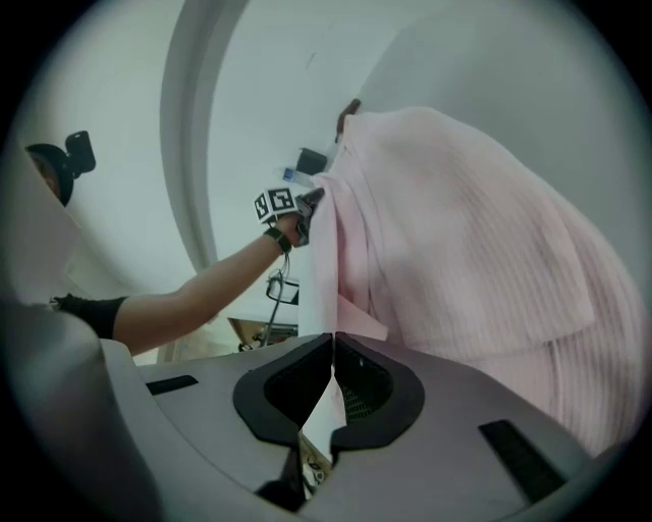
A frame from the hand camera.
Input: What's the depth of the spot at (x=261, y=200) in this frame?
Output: 12.4 inches
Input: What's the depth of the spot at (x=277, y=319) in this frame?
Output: 86.0 inches
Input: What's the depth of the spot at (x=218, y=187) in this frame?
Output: 27.8 inches
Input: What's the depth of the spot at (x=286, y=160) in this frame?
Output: 26.1 inches
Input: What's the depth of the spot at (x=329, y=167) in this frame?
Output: 22.9 inches
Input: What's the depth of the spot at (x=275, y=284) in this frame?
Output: 62.1 inches
